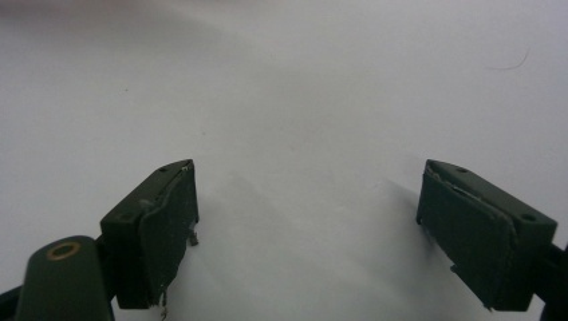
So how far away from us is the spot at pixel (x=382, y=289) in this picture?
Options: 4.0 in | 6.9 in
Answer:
4.0 in
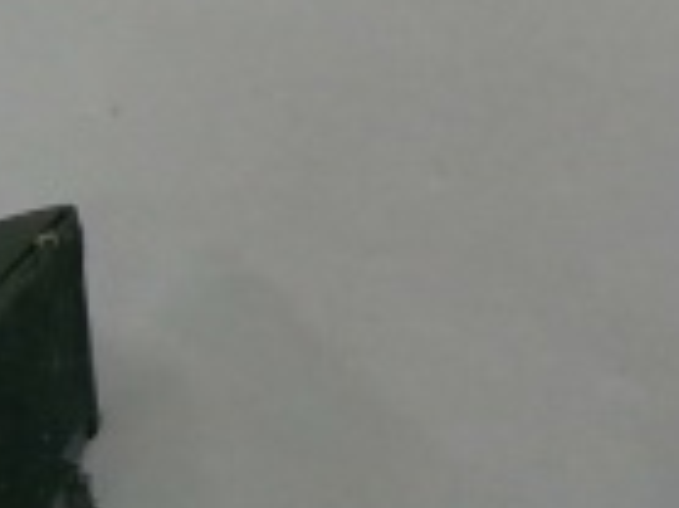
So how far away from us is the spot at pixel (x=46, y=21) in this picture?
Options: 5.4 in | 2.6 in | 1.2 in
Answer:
5.4 in
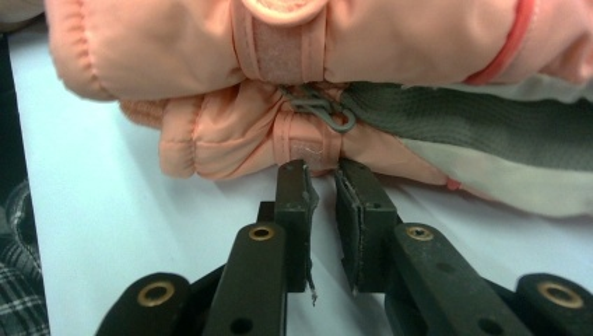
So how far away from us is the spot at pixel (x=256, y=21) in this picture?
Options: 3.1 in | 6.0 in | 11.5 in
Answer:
3.1 in
